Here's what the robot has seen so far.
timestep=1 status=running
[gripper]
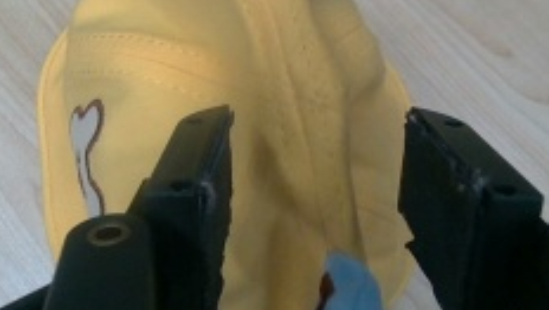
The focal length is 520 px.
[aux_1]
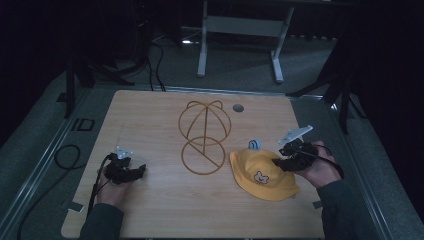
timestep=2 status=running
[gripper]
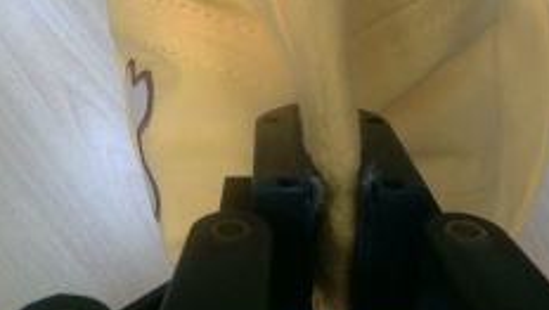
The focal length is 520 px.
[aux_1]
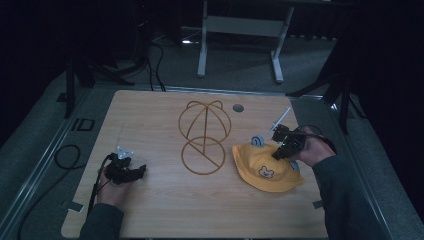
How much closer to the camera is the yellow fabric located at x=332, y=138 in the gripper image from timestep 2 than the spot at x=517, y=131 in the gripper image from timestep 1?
18.1 centimetres.

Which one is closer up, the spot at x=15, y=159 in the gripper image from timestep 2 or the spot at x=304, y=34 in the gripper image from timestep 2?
The spot at x=304, y=34 in the gripper image from timestep 2.

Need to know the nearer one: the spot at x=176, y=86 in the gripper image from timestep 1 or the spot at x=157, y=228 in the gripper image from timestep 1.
The spot at x=157, y=228 in the gripper image from timestep 1.

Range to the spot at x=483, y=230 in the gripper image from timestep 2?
7.4 centimetres.

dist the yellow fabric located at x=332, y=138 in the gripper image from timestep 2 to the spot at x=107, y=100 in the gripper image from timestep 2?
16.7 centimetres.

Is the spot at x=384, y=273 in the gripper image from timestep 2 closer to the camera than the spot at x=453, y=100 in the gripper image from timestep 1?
Yes.

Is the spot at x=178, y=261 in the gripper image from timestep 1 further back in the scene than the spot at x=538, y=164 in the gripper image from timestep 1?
No.

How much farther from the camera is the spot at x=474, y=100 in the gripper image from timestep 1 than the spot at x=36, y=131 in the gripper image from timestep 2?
3.7 centimetres.

